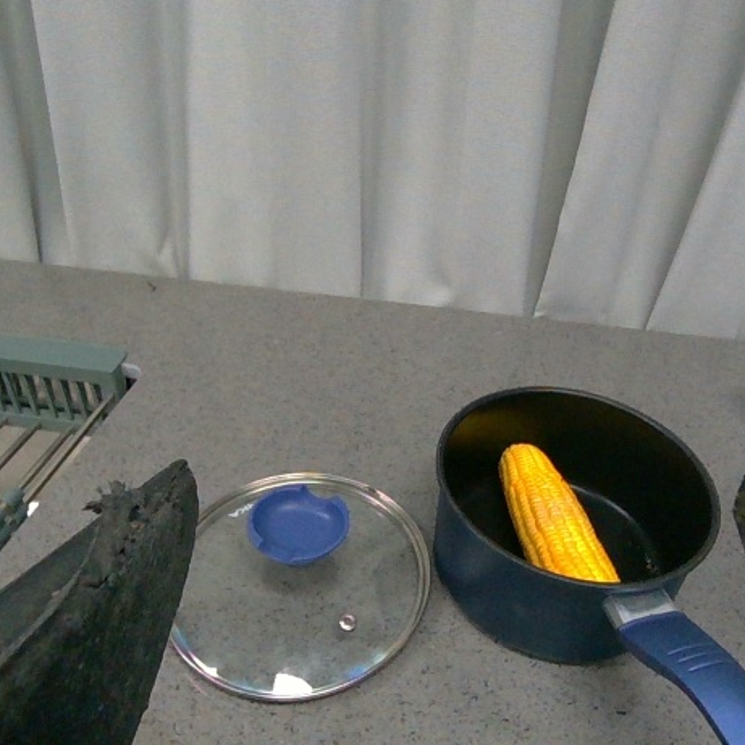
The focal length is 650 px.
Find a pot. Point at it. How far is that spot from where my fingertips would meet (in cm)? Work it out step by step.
Where the fingertips would meet: at (466, 484), depth ≈ 10.2 cm
Pot: at (645, 490), depth ≈ 44.7 cm
Ahead = object depth − fingertip depth = 44.7 − 10.2 = 34.5 cm
Right of the fingertips ≈ 15.9 cm
Down from the fingertips ≈ 6.7 cm
Distance = √(ahead² + right² + down²) = √(34.5² + 15.9² + 6.7²) = 38.6 cm
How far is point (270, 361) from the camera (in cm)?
62.5
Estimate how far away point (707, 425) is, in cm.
58.3
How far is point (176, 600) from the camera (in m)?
0.092
